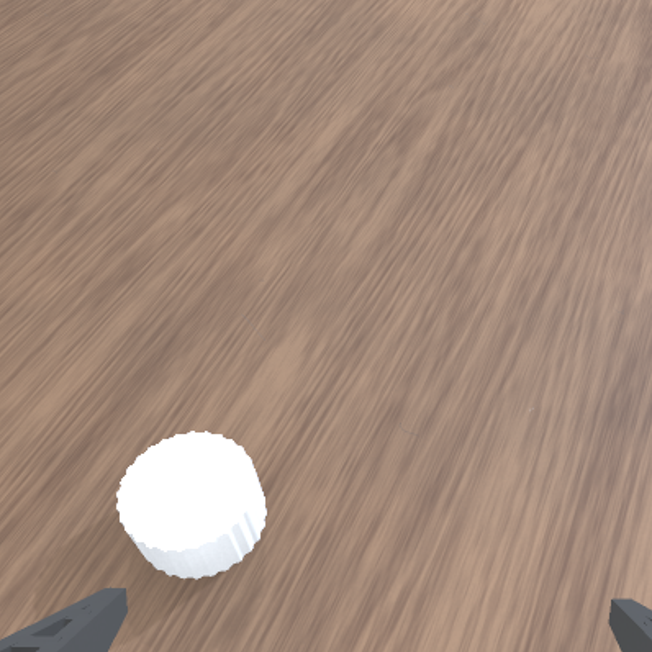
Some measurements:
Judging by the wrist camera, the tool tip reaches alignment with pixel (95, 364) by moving up.
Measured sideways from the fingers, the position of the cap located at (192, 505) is 0.045 meters to the left.
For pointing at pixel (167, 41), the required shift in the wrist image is up.
